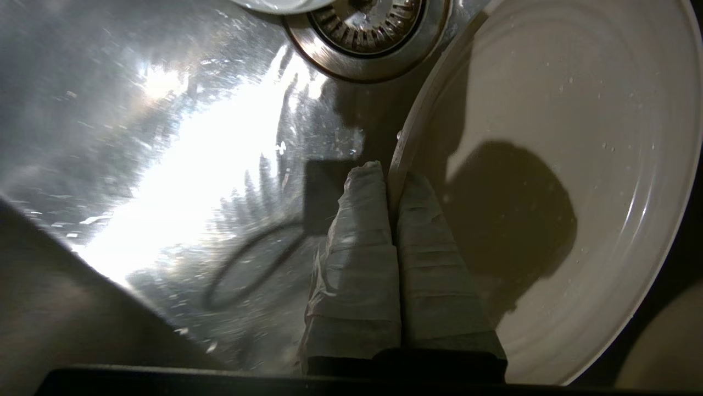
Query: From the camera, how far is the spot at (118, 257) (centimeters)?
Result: 24.2 centimeters
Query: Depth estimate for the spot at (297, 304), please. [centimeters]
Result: 27.3 centimeters
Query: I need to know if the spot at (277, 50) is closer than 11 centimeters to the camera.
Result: no
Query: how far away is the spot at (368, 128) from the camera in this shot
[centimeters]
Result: 24.5 centimeters
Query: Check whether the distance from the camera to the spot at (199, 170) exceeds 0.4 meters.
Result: no
